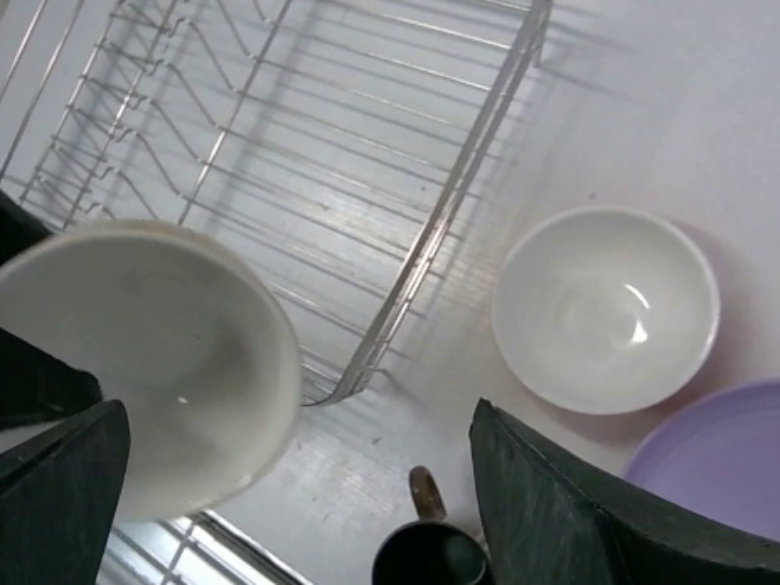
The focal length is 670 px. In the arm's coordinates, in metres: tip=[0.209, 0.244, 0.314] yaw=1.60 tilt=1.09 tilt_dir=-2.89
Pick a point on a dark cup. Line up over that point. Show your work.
Dark cup: at (432, 580)
Where the gripper would land: (502, 440)
Error right in the picture ~ -0.039 m
Error up in the picture ~ -0.084 m
Picture right, in the arm's axes = (cos(yaw), sin(yaw)) = (cos(1.60), sin(1.60)) = (-0.029, 1.000)
Picture up, in the arm's axes = (-sin(yaw), cos(yaw)) = (-1.000, -0.029)
Move = error right * picture right + error up * picture up = -0.039 * (-0.029, 1.000) + (-0.084) * (-1.000, -0.029) = (0.085, -0.037) m
Goal = tip + move = (0.209, 0.244) + (0.085, -0.037) = (0.294, 0.207) m
Length of the move = sqrt(0.085**2 + (-0.037)**2) = 0.093 m
Lined up already (within 0.02 m)? 0.093 >= 0.02, so no
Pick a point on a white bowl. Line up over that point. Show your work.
White bowl: at (607, 294)
Where the gripper would land: (502, 440)
Error right in the picture ~ 0.069 m
Error up in the picture ~ 0.090 m
Picture right, in the arm's axes = (cos(yaw), sin(yaw)) = (cos(1.60), sin(1.60)) = (-0.029, 1.000)
Picture up, in the arm's axes = (-sin(yaw), cos(yaw)) = (-1.000, -0.029)
Move = error right * picture right + error up * picture up = 0.069 * (-0.029, 1.000) + 0.090 * (-1.000, -0.029) = (-0.092, 0.066) m
Goal = tip + move = (0.209, 0.244) + (-0.092, 0.066) = (0.117, 0.310) m
Length of the move = sqrt((-0.092)**2 + 0.066**2) = 0.113 m
Lined up already (within 0.02 m)? 0.113 >= 0.02, so no
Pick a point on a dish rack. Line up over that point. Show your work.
Dish rack: at (293, 96)
Where the gripper would land: (502, 440)
Error right in the picture ~ -0.148 m
Error up in the picture ~ 0.270 m
Picture right, in the arm's axes = (cos(yaw), sin(yaw)) = (cos(1.60), sin(1.60)) = (-0.029, 1.000)
Picture up, in the arm's axes = (-sin(yaw), cos(yaw)) = (-1.000, -0.029)
Move = error right * picture right + error up * picture up = -0.148 * (-0.029, 1.000) + 0.270 * (-1.000, -0.029) = (-0.266, -0.156) m
Goal = tip + move = (0.209, 0.244) + (-0.266, -0.156) = (-0.057, 0.088) m
Length of the move = sqrt((-0.266)**2 + (-0.156)**2) = 0.308 m
Lined up already (within 0.02 m)? 0.308 >= 0.02, so no
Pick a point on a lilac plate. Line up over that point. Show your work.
Lilac plate: at (750, 457)
Where the gripper would land: (502, 440)
Error right in the picture ~ 0.138 m
Error up in the picture ~ -0.011 m
Picture right, in the arm's axes = (cos(yaw), sin(yaw)) = (cos(1.60), sin(1.60)) = (-0.029, 1.000)
Picture up, in the arm's axes = (-sin(yaw), cos(yaw)) = (-1.000, -0.029)
Move = error right * picture right + error up * picture up = 0.138 * (-0.029, 1.000) + (-0.011) * (-1.000, -0.029) = (0.007, 0.138) m
Goal = tip + move = (0.209, 0.244) + (0.007, 0.138) = (0.216, 0.382) m
Length of the move = sqrt(0.007**2 + 0.138**2) = 0.138 m
Lined up already (within 0.02 m)? 0.138 >= 0.02, so no
